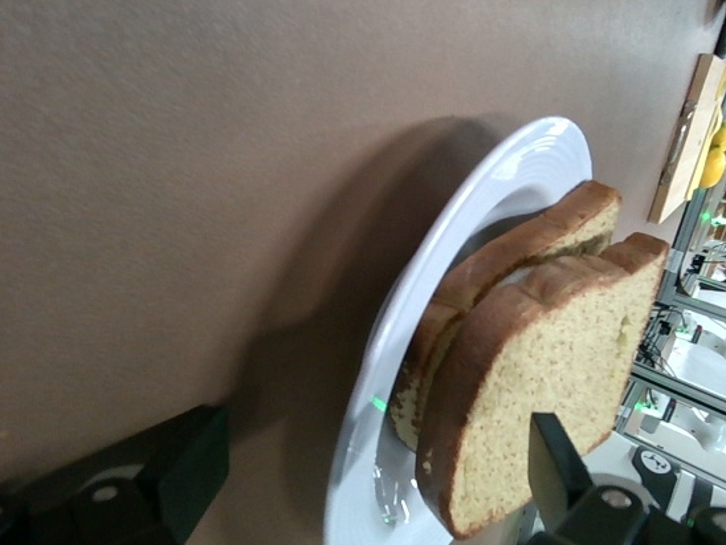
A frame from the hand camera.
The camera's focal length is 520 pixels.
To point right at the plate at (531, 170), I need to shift 5.8 centimeters right and 8.8 centimeters up.
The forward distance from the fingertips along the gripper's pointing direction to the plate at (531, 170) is 4.6 centimeters.
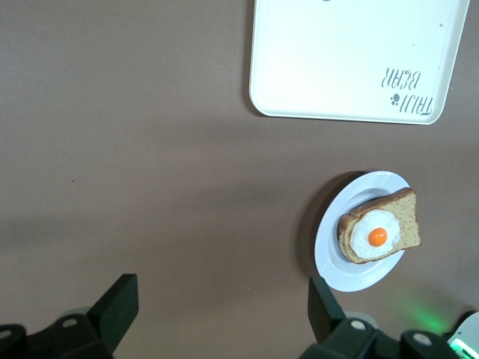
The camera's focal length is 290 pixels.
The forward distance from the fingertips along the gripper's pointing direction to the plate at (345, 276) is 32.7 centimeters.
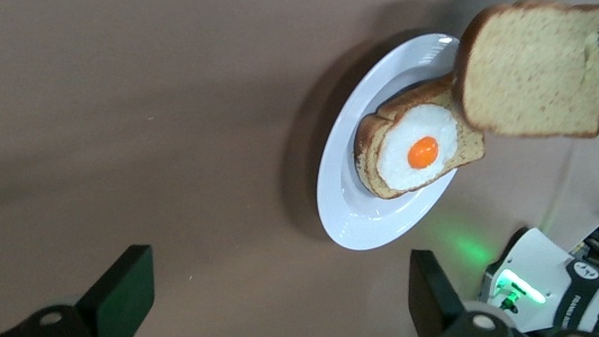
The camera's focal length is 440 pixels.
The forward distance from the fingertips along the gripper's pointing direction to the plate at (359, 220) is 24.4 centimeters.
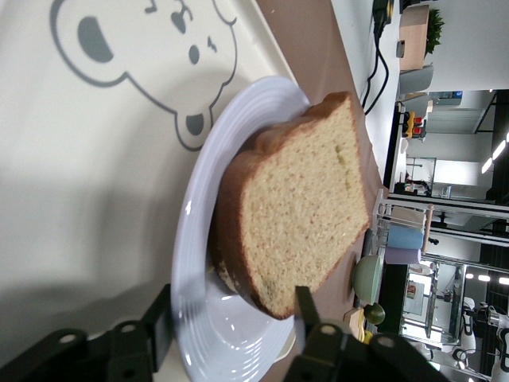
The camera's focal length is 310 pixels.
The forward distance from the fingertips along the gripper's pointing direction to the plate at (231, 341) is 2.6 centimeters.
